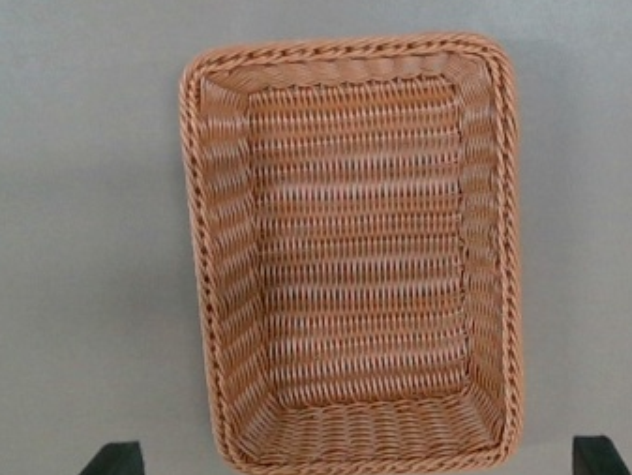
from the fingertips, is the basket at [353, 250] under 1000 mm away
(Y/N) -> Y
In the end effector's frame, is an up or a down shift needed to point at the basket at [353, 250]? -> down
